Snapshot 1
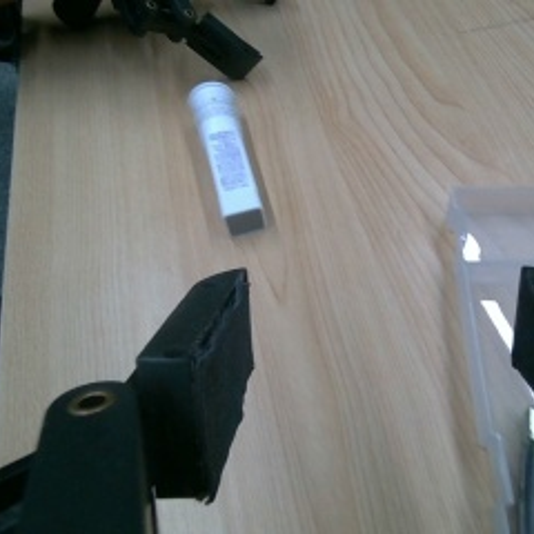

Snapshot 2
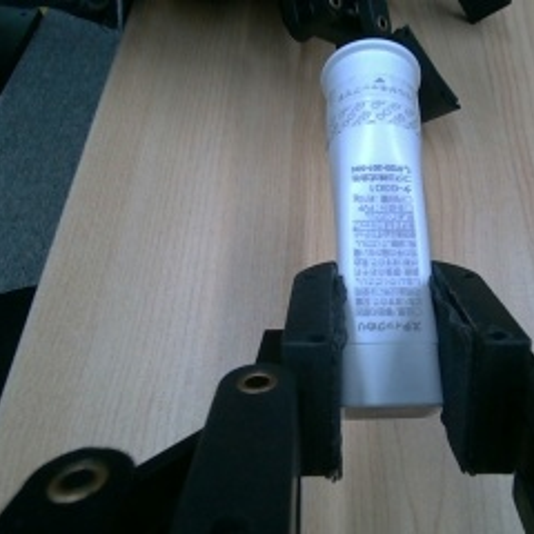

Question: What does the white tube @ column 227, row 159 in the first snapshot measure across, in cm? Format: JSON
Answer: {"value_cm": 2.0}

